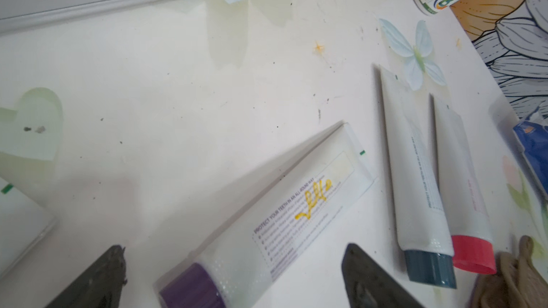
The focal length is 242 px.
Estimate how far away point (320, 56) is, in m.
0.208
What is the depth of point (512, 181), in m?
0.305
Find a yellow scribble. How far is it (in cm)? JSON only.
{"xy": [315, 201], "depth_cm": 15.2}
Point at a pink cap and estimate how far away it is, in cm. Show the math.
Location: (473, 255)
Opposite edges: (474, 237), (474, 272)
Size in pixels = 272 - 237 = 35 px
True size: about 2.7 cm
Distance from the camera = focal length * true size / size in pixels = 242 * 2.7 / 35 = 18.7 cm
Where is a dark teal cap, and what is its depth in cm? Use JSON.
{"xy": [430, 269], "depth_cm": 16.6}
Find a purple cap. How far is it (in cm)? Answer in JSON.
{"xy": [194, 304], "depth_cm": 10.1}
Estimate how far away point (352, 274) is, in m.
0.091
